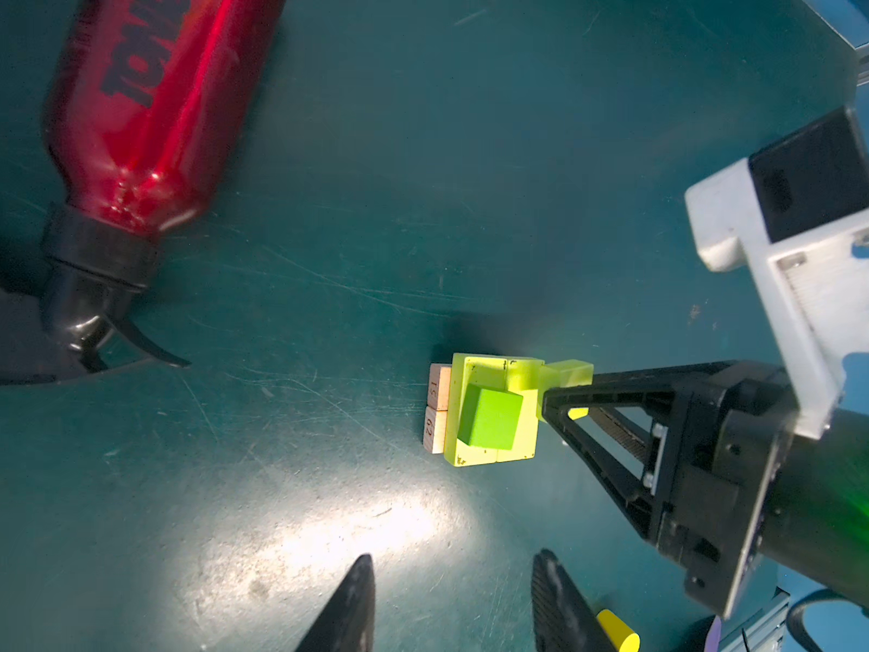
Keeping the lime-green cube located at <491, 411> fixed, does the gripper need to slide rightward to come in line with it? yes
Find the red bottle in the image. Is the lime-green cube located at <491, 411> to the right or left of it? right
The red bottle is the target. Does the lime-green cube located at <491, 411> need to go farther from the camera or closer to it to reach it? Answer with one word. closer
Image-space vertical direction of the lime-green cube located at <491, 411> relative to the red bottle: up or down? down
